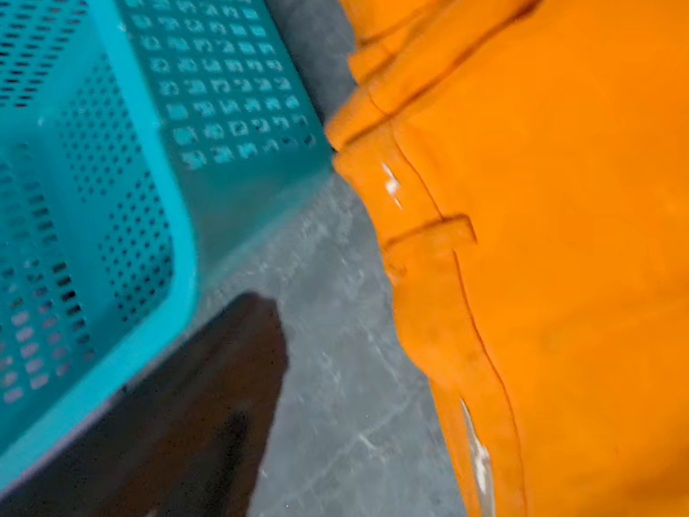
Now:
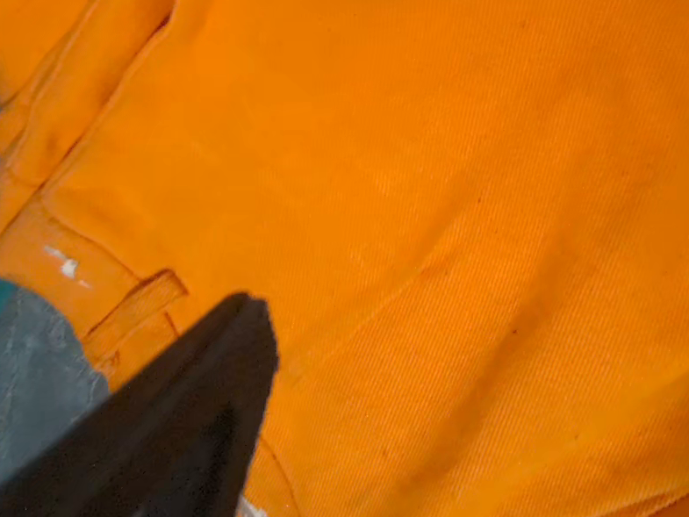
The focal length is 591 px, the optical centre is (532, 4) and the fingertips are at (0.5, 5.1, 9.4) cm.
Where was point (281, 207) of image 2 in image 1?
[575, 198]
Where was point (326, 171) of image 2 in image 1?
[626, 180]
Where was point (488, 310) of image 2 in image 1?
out of view
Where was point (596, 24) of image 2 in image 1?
out of view
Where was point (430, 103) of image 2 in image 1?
out of view
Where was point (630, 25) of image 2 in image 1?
out of view
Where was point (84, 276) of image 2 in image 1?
[400, 197]
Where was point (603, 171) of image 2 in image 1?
out of view
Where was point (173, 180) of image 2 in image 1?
[492, 144]
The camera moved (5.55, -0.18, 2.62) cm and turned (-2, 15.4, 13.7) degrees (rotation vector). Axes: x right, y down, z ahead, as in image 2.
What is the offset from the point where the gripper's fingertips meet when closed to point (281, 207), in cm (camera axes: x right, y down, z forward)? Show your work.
Match in image 1: (575, 198)
Lens distortion: small
Without the rotation = (575, 198) rotated by (2, -15.4, -13.7) degrees = (459, 180)
Shift in x = 459 - 281 = 178 px
Pixels from centre = 459 - 532 = -73 px
Depth = (focal length · move right - pixels from centre · move ahead) / shift = (591 · 5.55 - (-73) · 2.62) / 178 = (3280.05 - (-191.26)) / 178 = 3471.31 / 178 = 19.5 cm
Right of the camera ≈ -8.3 cm
Down from the camera ≈ 6.3 cm
From the fingertips = (right, down, depth) - fingertips = (-8.3, 6.3, 19.5) - (0.5, 5.1, 9.4) = (-8.8, 1.2, 10.1) cm
If I closed now, would that point be between the fingertips? no
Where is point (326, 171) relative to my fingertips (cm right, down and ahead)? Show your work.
Match in image 1: (626, 180)
Lens distortion: small
Without the rotation = (626, 180) rotated by (2, -15.4, -13.7) degrees = (503, 148)
Shift in x = 503 - 326 = 177 px
Pixels from centre = 503 - 532 = -29 px
Depth = (focal length · move right - pixels from centre · move ahead) / shift = (591 · 5.55 - (-29) · 2.62) / 177 = (3280.05 - (-75.98)) / 177 = 3356.03 / 177 = 19.0 cm
Right of the camera ≈ -6.6 cm
Down from the camera ≈ 5.0 cm
From the fingertips = (right, down, depth) - fingertips = (-6.6, 5.0, 19.0) - (0.5, 5.1, 9.4) = (-7.1, -0.1, 9.6) cm
If I closed now, would that point be between the fingertips? no
